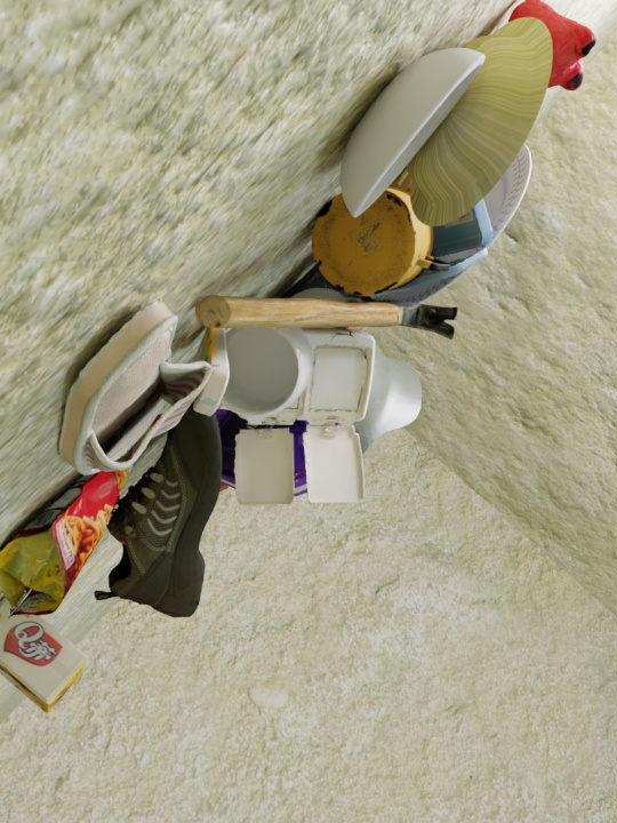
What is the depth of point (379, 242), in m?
0.919
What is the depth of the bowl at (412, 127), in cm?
78.1
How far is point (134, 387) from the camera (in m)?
0.707
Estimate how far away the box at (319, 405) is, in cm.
105.5
